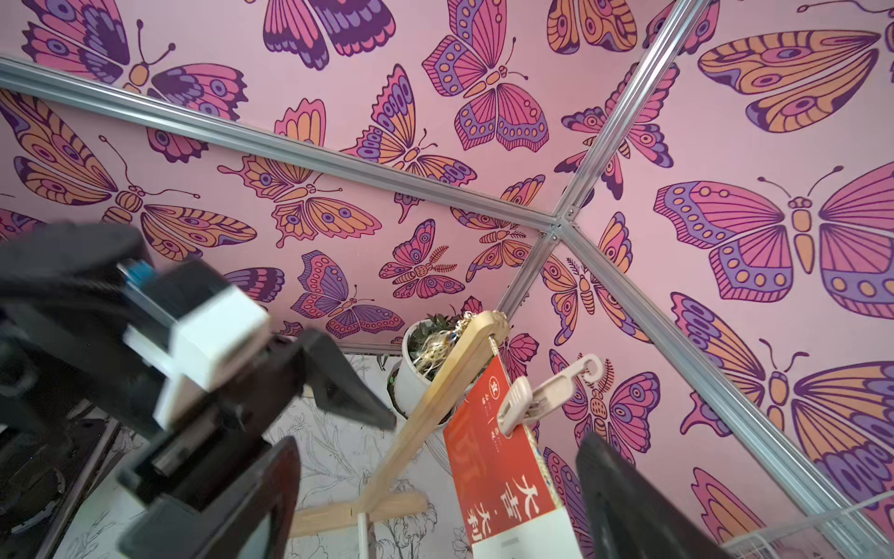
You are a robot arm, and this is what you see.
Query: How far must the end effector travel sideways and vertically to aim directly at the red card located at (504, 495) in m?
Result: To face the red card located at (504, 495) head-on, the hand should translate 0.040 metres right and 0.117 metres down.
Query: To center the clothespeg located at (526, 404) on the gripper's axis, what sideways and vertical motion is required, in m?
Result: In gripper coordinates, pointing the fingers straight at the clothespeg located at (526, 404) calls for a shift of 0.045 metres right and 0.044 metres down.
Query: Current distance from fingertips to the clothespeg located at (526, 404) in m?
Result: The clothespeg located at (526, 404) lies roughly 0.085 metres from the fingertips.
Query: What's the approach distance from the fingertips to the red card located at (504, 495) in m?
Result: The approach depth from the fingertips to the red card located at (504, 495) is about 0.057 metres.
